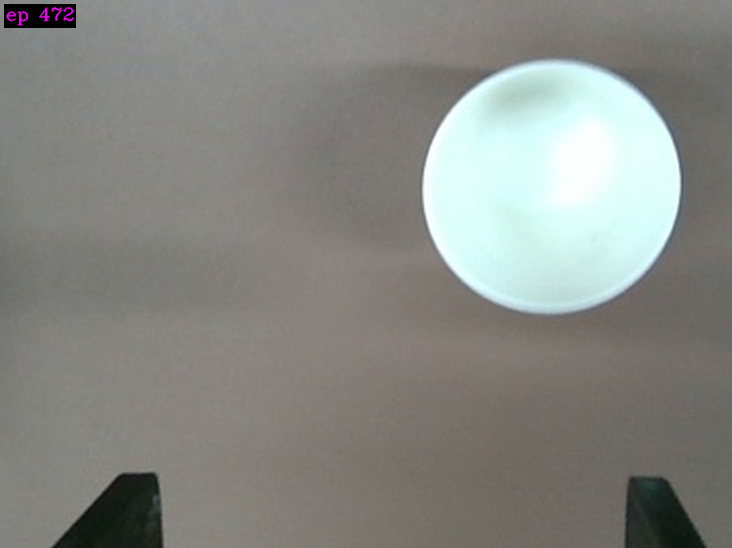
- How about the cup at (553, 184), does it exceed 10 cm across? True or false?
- false
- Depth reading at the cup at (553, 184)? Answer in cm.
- 30.6 cm
